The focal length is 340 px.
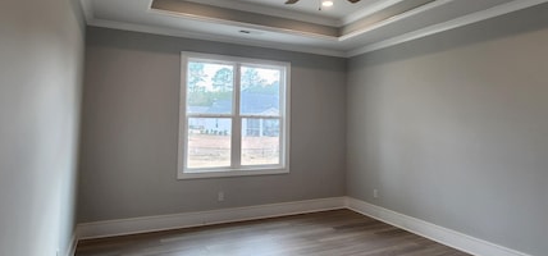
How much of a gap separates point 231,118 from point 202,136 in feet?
1.56

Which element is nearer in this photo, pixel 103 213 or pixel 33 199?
pixel 33 199

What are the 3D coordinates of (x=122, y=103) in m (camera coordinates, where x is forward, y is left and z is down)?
(4.19, 1.86, -0.31)

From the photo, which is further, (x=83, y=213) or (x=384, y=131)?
(x=384, y=131)

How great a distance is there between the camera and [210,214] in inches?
185

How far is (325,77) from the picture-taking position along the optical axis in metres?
5.48

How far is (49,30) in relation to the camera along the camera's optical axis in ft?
6.54

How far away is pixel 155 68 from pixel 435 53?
3.52 metres

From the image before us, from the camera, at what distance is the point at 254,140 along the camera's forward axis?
16.7ft

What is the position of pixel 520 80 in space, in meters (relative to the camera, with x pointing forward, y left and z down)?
(3.22, -2.40, -0.47)

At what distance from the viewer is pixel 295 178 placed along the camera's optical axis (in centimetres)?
528

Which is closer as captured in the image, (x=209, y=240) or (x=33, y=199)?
(x=33, y=199)

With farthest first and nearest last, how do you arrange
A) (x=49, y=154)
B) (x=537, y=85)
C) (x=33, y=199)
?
(x=537, y=85) > (x=49, y=154) > (x=33, y=199)

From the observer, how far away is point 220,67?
15.8 feet

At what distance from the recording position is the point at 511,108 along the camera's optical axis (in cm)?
330

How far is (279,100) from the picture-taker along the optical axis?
5.25 metres

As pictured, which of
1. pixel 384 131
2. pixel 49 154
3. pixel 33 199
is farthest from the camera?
pixel 384 131

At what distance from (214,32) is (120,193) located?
234cm

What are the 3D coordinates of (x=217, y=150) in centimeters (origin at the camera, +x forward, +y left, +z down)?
(483, 80, 31)

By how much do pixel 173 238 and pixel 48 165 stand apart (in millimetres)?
2189

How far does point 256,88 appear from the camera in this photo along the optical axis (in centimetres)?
508

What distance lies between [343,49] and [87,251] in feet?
14.3

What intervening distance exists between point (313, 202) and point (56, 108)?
3908mm
